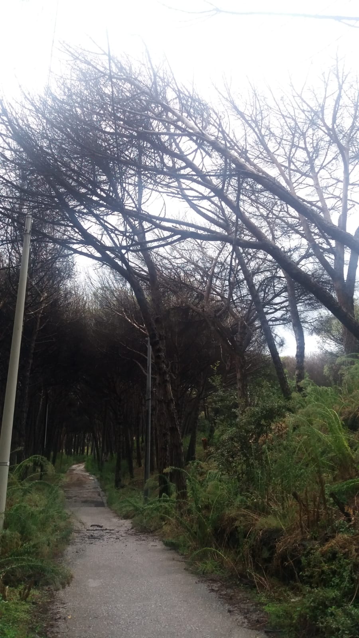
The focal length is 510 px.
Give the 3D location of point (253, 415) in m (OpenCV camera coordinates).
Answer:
(1.20, 1.57, 8.34)

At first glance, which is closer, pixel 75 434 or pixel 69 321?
pixel 69 321

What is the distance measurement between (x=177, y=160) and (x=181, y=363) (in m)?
14.7

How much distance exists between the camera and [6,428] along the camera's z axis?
7598 millimetres

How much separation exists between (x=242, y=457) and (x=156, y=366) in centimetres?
607

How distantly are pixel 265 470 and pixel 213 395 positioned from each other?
22.2 ft

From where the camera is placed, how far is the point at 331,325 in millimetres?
19500

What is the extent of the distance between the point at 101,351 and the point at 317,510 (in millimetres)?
20687

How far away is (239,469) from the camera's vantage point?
815 centimetres

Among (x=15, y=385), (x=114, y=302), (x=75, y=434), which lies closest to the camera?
(x=15, y=385)

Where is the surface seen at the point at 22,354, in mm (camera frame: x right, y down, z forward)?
(-6855, 1555, 22312)

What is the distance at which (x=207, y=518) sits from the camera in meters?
8.09

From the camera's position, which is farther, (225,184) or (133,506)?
(133,506)

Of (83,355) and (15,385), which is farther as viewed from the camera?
(83,355)

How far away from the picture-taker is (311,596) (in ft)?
14.1

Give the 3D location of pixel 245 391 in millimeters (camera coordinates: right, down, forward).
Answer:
(1984, 2201, 15484)

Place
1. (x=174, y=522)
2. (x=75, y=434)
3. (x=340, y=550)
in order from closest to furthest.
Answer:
(x=340, y=550)
(x=174, y=522)
(x=75, y=434)

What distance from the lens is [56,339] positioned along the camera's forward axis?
23766mm

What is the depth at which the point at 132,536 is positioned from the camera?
11.8 metres

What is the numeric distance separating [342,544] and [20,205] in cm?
835

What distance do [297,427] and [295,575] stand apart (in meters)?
3.44

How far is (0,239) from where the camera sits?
1184cm

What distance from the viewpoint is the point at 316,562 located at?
4727 millimetres
